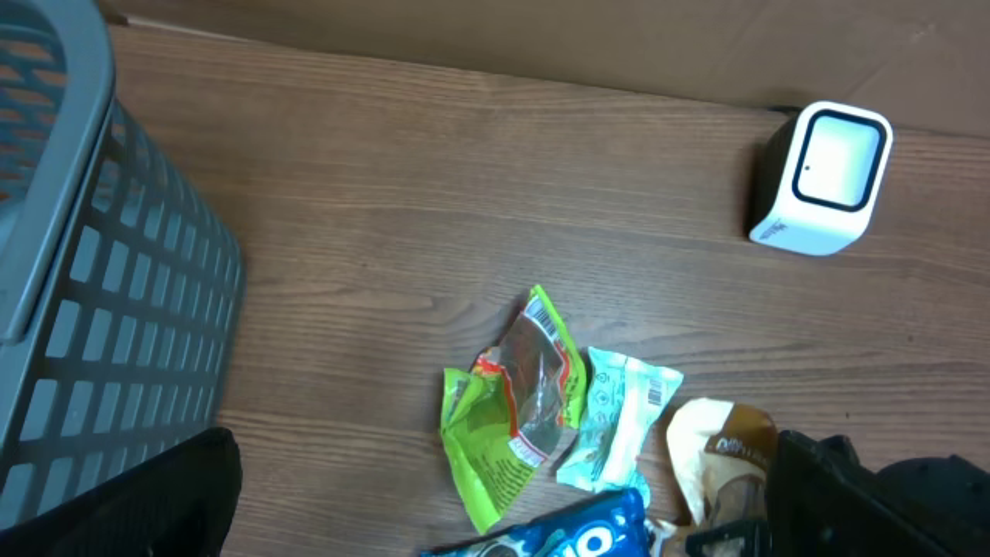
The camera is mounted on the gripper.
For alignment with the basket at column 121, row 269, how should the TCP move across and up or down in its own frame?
Left by 20.5 cm / down by 4.2 cm.
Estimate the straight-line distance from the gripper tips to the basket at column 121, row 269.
Roughly 27.3 cm.
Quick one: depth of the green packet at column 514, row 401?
Roughly 40.7 cm.
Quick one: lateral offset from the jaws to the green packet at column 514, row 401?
Right by 1.3 cm.
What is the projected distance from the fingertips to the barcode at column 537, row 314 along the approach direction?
Roughly 30.3 cm.
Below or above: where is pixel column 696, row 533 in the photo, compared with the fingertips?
Below.
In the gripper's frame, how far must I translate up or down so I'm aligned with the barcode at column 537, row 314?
Down by 14.3 cm.
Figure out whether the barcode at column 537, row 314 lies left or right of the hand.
Right.
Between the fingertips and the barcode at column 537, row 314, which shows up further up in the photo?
The barcode at column 537, row 314.
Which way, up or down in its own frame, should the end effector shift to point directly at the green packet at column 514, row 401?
Down.
